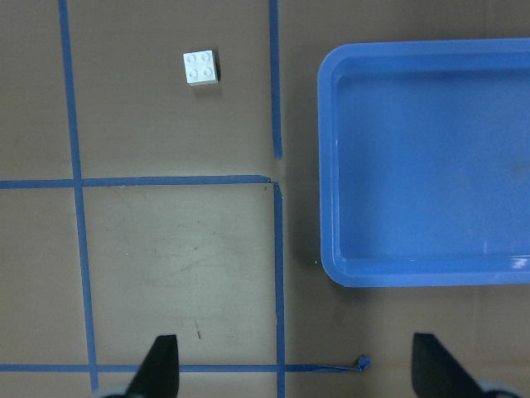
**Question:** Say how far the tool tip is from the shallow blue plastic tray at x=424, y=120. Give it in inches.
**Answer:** About 13.7 inches straight-line.

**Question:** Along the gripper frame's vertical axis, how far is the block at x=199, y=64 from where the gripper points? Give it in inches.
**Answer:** Shift 7.1 inches up.

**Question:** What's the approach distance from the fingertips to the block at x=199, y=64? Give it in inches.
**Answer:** Roughly 11.2 inches ahead of the tips.

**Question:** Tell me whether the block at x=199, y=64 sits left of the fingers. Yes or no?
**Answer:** Yes

